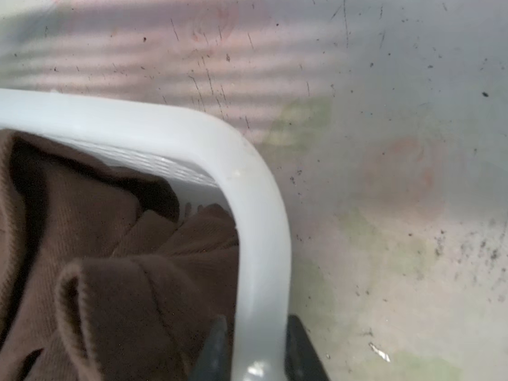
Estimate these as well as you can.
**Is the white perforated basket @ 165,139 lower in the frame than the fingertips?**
no

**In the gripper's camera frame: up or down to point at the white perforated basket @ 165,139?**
up

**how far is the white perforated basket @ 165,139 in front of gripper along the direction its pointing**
3.2cm

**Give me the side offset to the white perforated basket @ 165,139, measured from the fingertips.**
2.7cm left

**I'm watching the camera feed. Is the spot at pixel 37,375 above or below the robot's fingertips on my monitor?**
below

